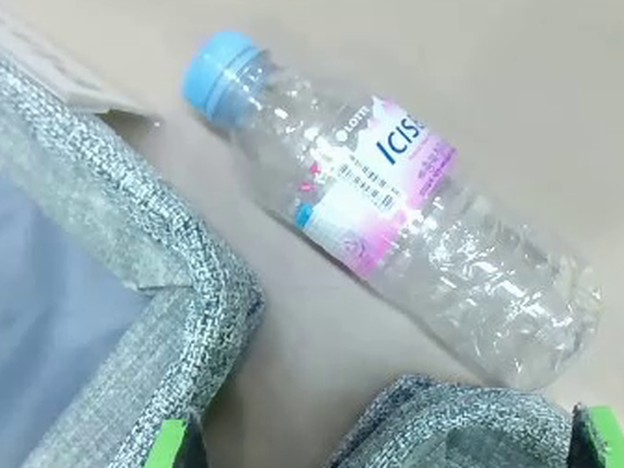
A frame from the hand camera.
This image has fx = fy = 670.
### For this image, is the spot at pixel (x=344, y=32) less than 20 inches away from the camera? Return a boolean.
True

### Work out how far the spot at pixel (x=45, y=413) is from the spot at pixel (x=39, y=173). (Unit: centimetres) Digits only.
9.0

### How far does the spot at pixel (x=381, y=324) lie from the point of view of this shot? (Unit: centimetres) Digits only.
25.7

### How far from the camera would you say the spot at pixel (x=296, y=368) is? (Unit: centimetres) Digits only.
25.2

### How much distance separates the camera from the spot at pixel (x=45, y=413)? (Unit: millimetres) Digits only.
237

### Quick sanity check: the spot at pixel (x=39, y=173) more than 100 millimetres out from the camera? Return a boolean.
True

